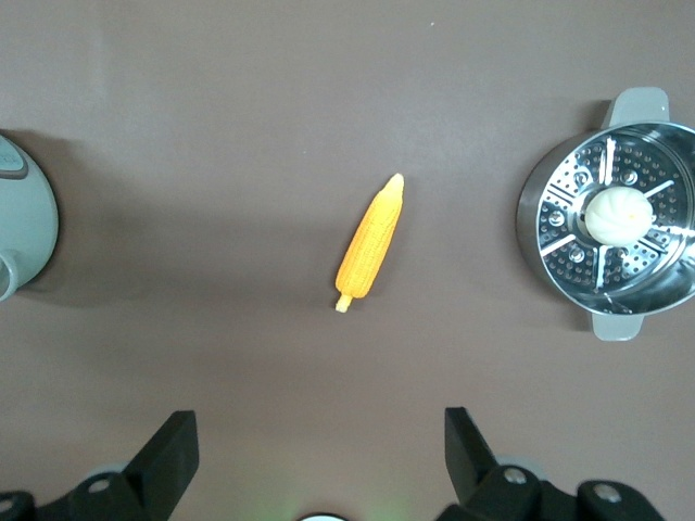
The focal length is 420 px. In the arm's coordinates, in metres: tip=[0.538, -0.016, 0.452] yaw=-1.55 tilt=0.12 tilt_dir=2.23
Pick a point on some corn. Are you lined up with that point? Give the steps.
Corn: pixel (370, 243)
Going straight down, the gripper lands at: (368, 248)
Error right in the image: about 0.004 m
Error up in the image: about 0.007 m
Image right, in the arm's axes = (cos(yaw), sin(yaw)) = (cos(-1.55), sin(-1.55)) = (0.021, -1.000)
Image up, in the arm's axes = (-sin(yaw), cos(yaw)) = (1.000, 0.021)
Move = error right * image right + error up * image up = 0.004 * (0.021, -1.000) + 0.007 * (1.000, 0.021) = (0.007, -0.004) m
Target = tip + move = (0.538, -0.016) + (0.007, -0.004) = (0.545, -0.020) m
Distance to move = sqrt(0.007^2 + (-0.004)^2) = 0.008 m
Lined up (within 0.02 m)? 0.008 < 0.02, so yes
